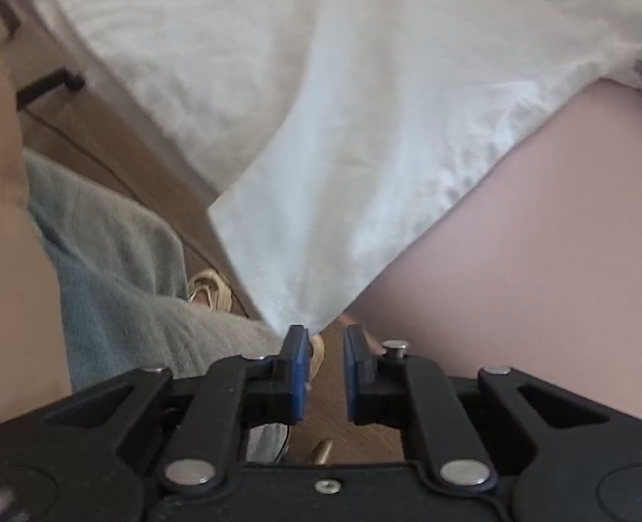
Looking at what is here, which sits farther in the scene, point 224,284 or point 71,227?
point 224,284

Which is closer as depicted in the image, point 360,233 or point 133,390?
point 133,390

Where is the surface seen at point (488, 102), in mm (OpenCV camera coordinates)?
(90, -84, 228)

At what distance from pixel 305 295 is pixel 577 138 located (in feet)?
0.591

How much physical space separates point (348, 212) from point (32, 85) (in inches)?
41.92

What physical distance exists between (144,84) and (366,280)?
0.159 metres

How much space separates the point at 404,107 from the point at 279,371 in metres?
0.167

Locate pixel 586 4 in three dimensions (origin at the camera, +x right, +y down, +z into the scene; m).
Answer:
(0.178, -0.167, 0.238)

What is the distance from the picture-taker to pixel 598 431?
6.0cm

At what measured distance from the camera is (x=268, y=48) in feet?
0.766

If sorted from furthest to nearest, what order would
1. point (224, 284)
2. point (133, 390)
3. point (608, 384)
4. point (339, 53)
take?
1. point (224, 284)
2. point (339, 53)
3. point (608, 384)
4. point (133, 390)

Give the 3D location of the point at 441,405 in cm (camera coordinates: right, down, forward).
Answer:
(2.1, 2.6, 7.8)

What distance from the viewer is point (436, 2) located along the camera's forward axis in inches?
9.76

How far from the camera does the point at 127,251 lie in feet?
1.479

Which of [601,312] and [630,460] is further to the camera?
[601,312]

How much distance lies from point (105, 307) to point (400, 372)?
0.234 m

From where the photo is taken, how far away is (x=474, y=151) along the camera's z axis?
0.722 ft

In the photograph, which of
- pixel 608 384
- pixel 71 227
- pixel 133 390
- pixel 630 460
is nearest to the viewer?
pixel 630 460

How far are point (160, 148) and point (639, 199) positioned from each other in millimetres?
276

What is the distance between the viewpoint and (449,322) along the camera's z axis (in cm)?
20.5

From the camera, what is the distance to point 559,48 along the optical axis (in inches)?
9.46

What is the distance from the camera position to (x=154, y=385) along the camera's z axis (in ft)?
0.281

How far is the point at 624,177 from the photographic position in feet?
0.757
